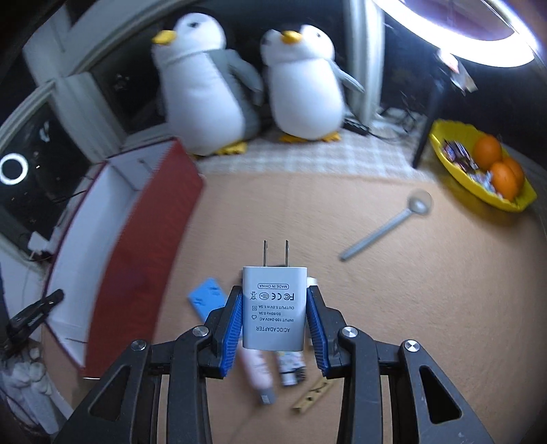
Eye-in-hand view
depth of the surface at (x=111, y=275)
(Unit: centimeters) Roughly is fine. Answer in a sentence.
Answer:
I'd say 16 cm.
depth of the surface at (x=129, y=305)
(Unit: centimeters) Roughly is fine. Answer in a sentence.
Answer:
I'd say 18 cm.
depth of the surface at (x=280, y=69)
(Unit: centimeters) Roughly is fine. Answer in a sentence.
Answer:
I'd say 24 cm.
depth of the surface at (x=133, y=327)
(Unit: centimeters) Roughly is fine. Answer in a sentence.
Answer:
I'd say 18 cm.
depth of the surface at (x=436, y=130)
(Unit: centimeters) Roughly is fine. Answer in a sentence.
Answer:
I'd say 26 cm.
depth of the surface at (x=265, y=82)
(Unit: centimeters) Roughly is fine. Answer in a sentence.
Answer:
I'd say 28 cm.
What's the distance to the surface at (x=354, y=354) from the camera position (centimeters)? Roughly is fine. Answer in a sentence.
Answer:
I'd estimate 6 cm.
